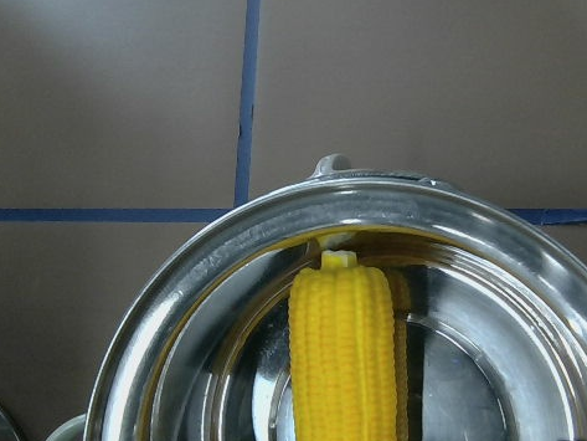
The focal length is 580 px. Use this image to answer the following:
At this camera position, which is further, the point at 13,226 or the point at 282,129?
the point at 13,226

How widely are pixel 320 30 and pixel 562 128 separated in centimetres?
17.1

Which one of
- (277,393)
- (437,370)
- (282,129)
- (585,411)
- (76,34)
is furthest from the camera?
(76,34)

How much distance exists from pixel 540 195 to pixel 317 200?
0.17 meters

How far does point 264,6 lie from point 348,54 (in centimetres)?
7.2

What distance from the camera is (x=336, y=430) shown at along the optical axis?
256 mm

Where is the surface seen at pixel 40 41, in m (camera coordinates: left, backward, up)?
(0.195, -0.466, 0.138)

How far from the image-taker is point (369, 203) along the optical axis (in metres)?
0.24

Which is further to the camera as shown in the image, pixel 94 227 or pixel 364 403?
pixel 94 227

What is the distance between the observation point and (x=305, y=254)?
0.900 ft

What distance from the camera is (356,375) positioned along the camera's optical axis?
0.26 meters

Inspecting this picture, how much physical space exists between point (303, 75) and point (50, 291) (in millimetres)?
239

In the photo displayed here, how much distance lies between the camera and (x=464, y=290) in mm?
284

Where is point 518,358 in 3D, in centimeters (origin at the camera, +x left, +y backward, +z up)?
(-11.2, -27.8, -6.9)

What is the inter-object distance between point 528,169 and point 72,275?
1.050 ft

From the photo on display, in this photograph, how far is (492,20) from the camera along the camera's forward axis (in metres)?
0.36

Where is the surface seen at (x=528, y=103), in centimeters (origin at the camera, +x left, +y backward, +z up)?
(-14.4, -34.8, 7.2)

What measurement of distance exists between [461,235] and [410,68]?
0.587 ft

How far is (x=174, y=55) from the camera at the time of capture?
42.9 cm

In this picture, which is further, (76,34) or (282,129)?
(76,34)

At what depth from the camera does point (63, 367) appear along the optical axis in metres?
0.42

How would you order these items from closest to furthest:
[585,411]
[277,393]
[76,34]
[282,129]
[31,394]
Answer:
[585,411]
[277,393]
[282,129]
[31,394]
[76,34]

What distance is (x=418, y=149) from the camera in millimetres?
364
